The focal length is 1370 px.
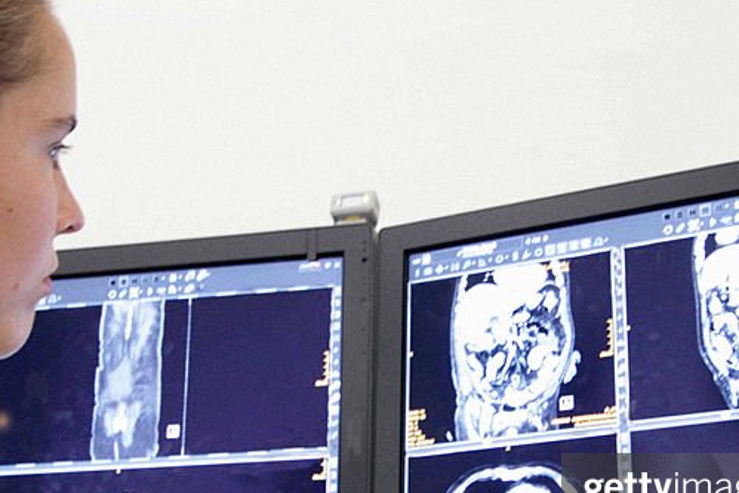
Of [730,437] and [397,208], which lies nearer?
[730,437]

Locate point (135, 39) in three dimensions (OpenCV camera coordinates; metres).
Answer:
(-0.30, -0.26, 1.79)

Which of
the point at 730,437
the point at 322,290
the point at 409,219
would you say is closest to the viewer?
the point at 730,437

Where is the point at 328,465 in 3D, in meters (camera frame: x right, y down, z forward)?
(-0.04, 0.20, 1.24)

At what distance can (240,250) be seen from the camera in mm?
1348

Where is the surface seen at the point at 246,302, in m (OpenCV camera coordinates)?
(-0.12, 0.05, 1.33)

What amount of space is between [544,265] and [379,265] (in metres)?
0.17

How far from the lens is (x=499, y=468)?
116 cm

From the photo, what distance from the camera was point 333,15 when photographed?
67.3 inches

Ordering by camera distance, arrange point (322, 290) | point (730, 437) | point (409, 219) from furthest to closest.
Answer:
1. point (409, 219)
2. point (322, 290)
3. point (730, 437)

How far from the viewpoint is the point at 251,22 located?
1.75 meters

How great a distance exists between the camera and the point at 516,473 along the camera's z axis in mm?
1154

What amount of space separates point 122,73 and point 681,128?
717 millimetres

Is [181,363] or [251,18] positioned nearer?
[181,363]

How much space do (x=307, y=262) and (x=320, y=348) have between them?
0.09 metres

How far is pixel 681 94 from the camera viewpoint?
1.51 meters

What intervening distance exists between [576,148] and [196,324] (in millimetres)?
485

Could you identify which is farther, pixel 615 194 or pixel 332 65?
pixel 332 65

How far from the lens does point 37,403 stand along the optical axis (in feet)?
4.39

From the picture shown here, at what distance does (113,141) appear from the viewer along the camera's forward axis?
5.73 ft

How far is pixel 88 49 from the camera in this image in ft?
5.92

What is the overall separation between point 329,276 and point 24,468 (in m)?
0.34

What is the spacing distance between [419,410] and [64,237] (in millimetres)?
675
